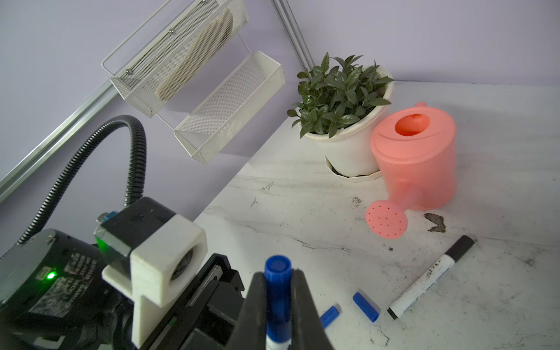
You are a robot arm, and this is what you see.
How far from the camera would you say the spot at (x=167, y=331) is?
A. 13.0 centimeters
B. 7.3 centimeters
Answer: A.
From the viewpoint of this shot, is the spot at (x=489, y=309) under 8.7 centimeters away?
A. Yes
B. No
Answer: B.
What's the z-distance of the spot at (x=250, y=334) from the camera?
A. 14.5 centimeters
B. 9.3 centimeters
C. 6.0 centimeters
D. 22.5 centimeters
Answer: C.
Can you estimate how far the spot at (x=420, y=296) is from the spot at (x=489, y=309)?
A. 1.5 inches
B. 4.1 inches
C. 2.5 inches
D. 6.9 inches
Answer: C.
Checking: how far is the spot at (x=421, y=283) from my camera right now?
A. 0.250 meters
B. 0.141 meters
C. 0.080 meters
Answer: A.
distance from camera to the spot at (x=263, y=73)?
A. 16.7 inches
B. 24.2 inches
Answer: B.
